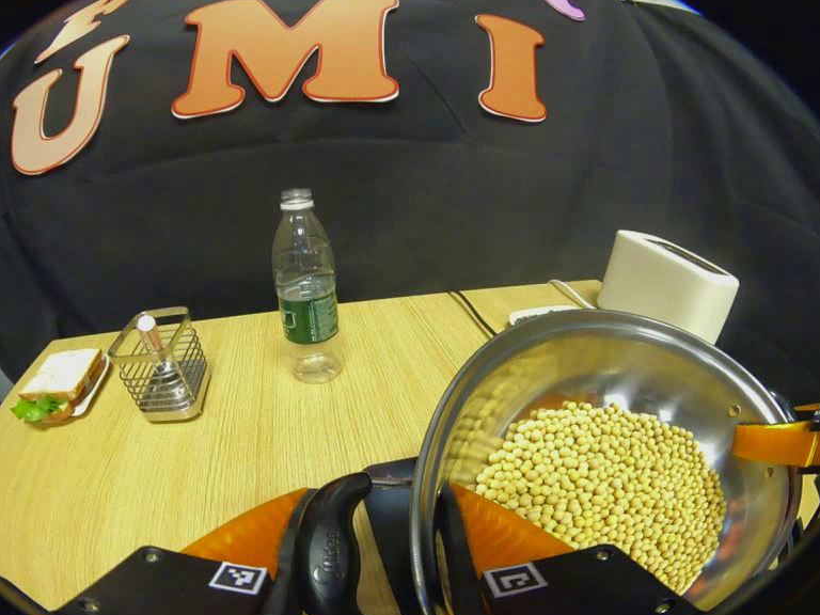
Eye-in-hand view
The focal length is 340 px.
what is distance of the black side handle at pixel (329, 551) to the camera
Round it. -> Approximately 9 cm.
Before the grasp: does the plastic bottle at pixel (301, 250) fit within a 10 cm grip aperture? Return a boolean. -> true
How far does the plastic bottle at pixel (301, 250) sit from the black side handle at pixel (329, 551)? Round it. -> 29 cm or so.
